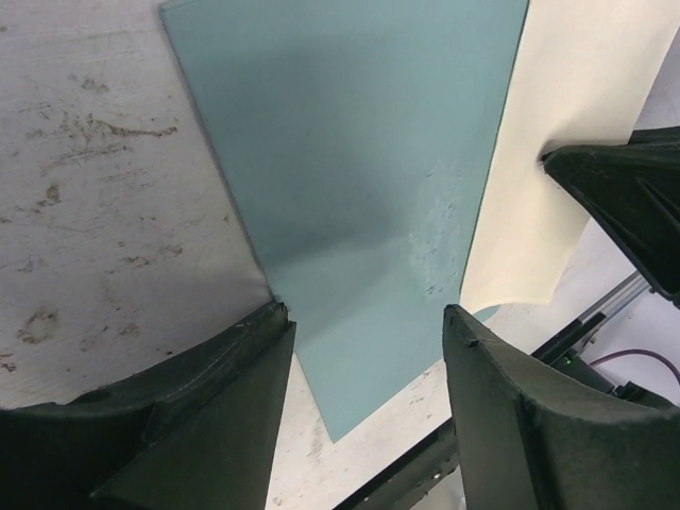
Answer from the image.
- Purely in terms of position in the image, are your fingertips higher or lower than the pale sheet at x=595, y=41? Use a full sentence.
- In the image, the fingertips appear lower than the pale sheet at x=595, y=41.
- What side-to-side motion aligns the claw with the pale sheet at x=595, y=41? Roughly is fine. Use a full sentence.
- The left-right offset of the pale sheet with respect to the end effector is 8 cm to the right.
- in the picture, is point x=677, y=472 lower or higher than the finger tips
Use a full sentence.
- In the picture, point x=677, y=472 appears lower than the finger tips.
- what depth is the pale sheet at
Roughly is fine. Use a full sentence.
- From where the picture was taken, the pale sheet is about 17 cm away.
